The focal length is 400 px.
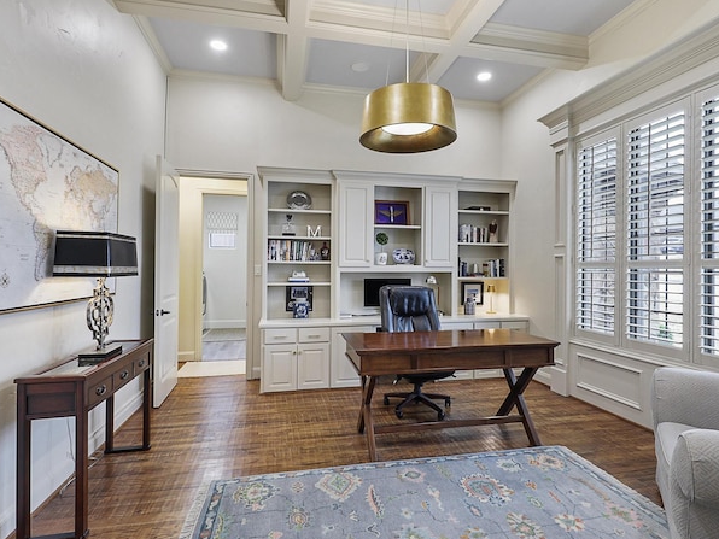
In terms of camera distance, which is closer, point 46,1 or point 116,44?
point 46,1

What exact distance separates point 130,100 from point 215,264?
495cm

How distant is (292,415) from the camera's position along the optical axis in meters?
3.44

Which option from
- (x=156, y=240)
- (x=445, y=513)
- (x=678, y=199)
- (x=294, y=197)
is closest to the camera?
(x=445, y=513)

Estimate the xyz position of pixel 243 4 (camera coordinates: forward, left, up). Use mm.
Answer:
(3107, 905, 2064)

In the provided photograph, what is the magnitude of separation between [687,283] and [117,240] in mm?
3751

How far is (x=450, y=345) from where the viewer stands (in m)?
2.68

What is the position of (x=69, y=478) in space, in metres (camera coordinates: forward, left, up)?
(2.42, 1.74, -1.25)

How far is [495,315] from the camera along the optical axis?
4851 millimetres

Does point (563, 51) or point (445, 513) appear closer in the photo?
point (445, 513)

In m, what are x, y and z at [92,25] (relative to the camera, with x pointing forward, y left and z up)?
(2.68, 1.78, 1.63)

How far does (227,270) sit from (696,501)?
7785 millimetres

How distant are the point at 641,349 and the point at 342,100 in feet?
13.2

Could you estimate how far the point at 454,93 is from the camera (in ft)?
16.3

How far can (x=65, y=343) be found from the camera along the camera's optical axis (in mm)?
2401

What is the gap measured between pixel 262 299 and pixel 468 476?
283 centimetres

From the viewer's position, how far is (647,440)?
2910 millimetres

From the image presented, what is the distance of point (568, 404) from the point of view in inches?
147

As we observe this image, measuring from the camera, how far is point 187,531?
1924mm

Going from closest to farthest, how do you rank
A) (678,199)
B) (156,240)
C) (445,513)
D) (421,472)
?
(445,513), (421,472), (678,199), (156,240)

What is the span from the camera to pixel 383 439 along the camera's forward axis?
2.96m

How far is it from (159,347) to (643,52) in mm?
4703

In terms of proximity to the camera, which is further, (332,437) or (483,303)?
(483,303)
